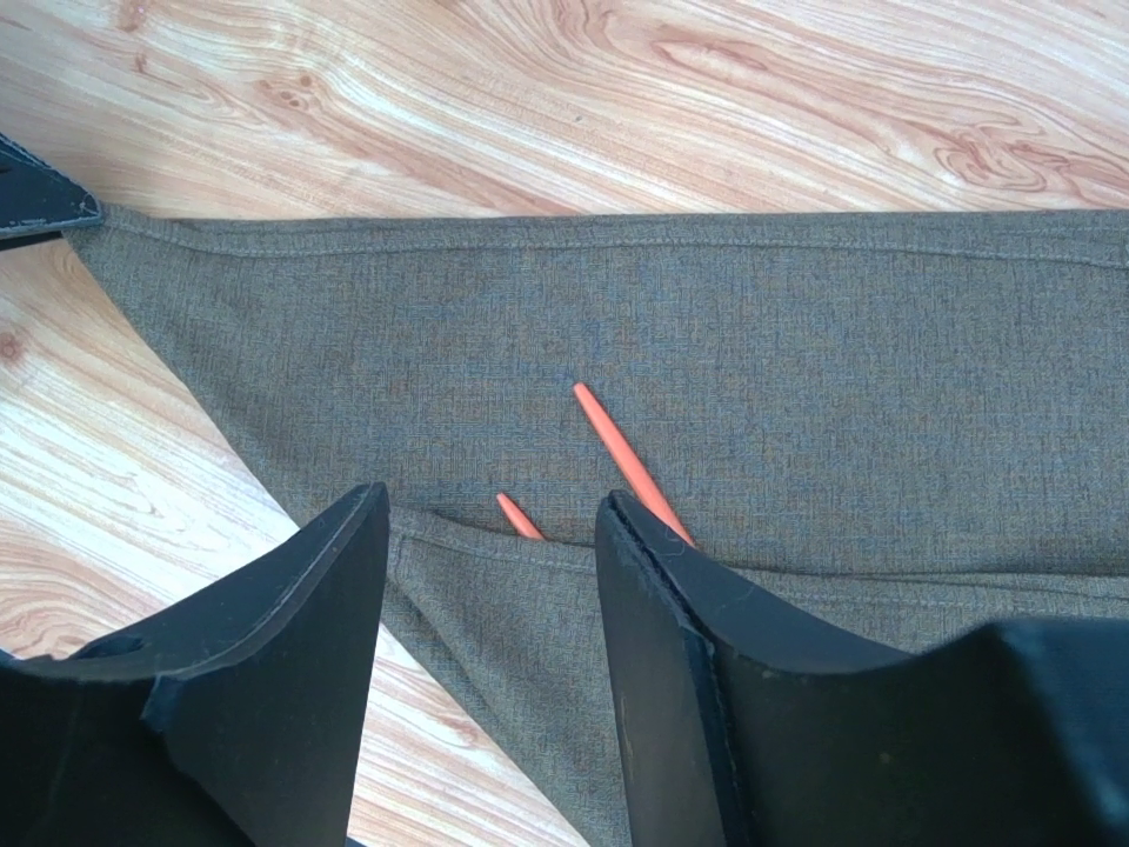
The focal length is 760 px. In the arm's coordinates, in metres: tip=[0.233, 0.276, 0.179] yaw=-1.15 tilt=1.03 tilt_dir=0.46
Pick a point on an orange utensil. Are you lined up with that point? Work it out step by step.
Orange utensil: pixel (619, 448)
Spot straight below the gripper: (518, 523)
Offset right in the image: about 0.040 m
Offset up in the image: about 0.029 m
Image right, in the arm's axes = (cos(yaw), sin(yaw)) = (cos(-1.15), sin(-1.15)) = (0.408, -0.913)
Image up, in the arm's axes = (-sin(yaw), cos(yaw)) = (0.913, 0.408)
Move = offset right * image right + offset up * image up = 0.040 * (0.408, -0.913) + 0.029 * (0.913, 0.408) = (0.043, -0.025) m
New position = tip + move = (0.233, 0.276) + (0.043, -0.025) = (0.276, 0.251) m
Length of the move = sqrt(0.043^2 + (-0.025)^2) = 0.050 m
Lined up (within 0.02 m)? 0.050 >= 0.02, so no
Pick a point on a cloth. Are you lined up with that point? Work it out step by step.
Cloth: pixel (880, 380)
Spot straight below the gripper: (518, 523)
Offset right in the image: about 0.147 m
Offset up in the image: about 0.057 m
Image right, in the arm's axes = (cos(yaw), sin(yaw)) = (cos(-1.15), sin(-1.15)) = (0.408, -0.913)
Image up, in the arm's axes = (-sin(yaw), cos(yaw)) = (0.913, 0.408)
Move = offset right * image right + offset up * image up = 0.147 * (0.408, -0.913) + 0.057 * (0.913, 0.408) = (0.112, -0.111) m
New position = tip + move = (0.233, 0.276) + (0.112, -0.111) = (0.345, 0.165) m
Length of the move = sqrt(0.112^2 + (-0.111)^2) = 0.158 m
Lined up (within 0.02 m)? 0.158 >= 0.02, so no
